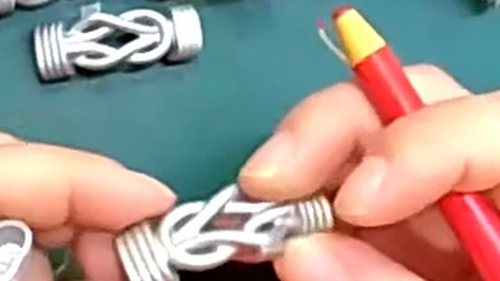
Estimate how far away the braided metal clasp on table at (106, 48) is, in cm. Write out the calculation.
Opposite edges: (32, 50), (202, 24)
True span ≈ 4.8 cm
Span in pixels = √((202 - 32)² + (50 - 24)²) = 172 px
Focal length ≈ 990 px
Depth = focal length · true span / span in pixels = 990 · 4.8 / 172 = 27.6 cm
